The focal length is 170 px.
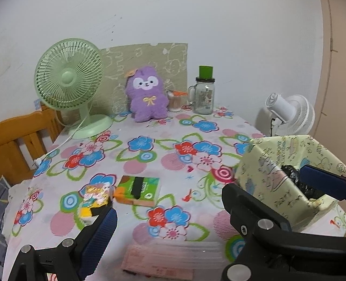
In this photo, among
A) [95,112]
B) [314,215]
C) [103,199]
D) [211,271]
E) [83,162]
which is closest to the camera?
[314,215]

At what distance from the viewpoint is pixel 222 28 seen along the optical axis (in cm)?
61.2

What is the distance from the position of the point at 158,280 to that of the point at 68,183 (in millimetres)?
283

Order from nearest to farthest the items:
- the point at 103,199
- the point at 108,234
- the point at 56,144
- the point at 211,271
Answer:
the point at 108,234, the point at 211,271, the point at 103,199, the point at 56,144

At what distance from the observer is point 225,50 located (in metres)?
0.671

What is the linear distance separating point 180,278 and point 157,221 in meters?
0.102

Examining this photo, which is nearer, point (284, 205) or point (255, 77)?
point (284, 205)

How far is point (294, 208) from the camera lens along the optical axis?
15.2 centimetres

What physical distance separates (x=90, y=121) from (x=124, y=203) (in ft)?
1.358

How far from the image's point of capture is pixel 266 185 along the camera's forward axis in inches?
8.32

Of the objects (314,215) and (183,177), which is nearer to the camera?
(314,215)

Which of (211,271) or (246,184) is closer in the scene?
(211,271)

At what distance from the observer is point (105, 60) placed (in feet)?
1.874

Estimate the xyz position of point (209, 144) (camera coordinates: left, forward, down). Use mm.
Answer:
(-97, 436, 12)

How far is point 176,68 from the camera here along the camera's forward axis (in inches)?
26.29

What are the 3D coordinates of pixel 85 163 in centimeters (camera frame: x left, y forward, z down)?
(22.4, 37.9, 5.2)

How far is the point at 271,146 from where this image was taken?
270 mm

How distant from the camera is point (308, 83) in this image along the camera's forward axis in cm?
85.8

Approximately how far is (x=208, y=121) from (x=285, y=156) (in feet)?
1.069

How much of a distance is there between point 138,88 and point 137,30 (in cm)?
25.8

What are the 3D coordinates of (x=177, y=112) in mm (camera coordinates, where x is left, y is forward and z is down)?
(-16, 664, -115)

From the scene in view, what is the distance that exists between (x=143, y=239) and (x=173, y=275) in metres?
0.073

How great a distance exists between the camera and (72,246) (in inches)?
2.40
